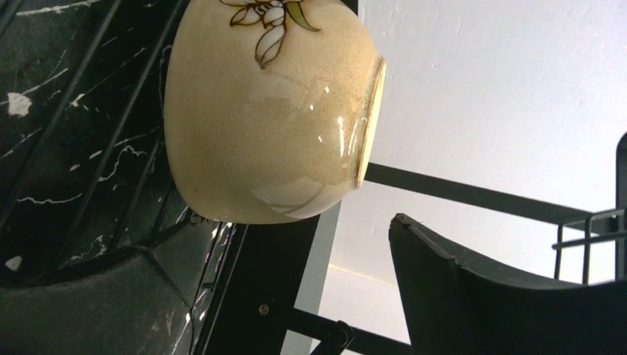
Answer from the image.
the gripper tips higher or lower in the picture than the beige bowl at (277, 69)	lower
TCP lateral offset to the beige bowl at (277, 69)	0.4 cm to the left
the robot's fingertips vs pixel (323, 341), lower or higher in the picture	higher
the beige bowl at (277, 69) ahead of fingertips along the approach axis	1.4 cm
